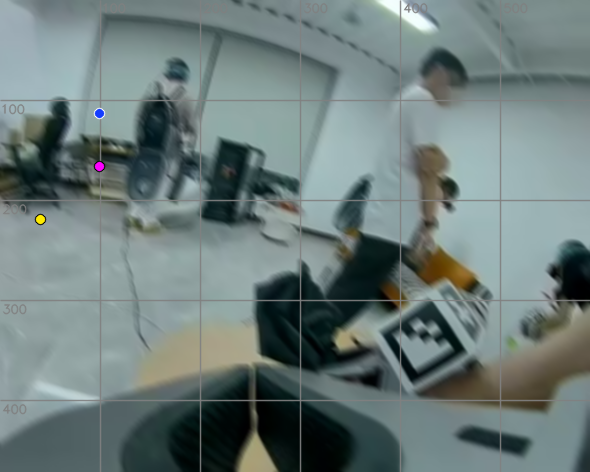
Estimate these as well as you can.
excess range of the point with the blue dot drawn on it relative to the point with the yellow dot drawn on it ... 0.95 m
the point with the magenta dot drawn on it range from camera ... 2.23 m
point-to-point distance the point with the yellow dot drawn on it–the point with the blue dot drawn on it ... 1.86 m
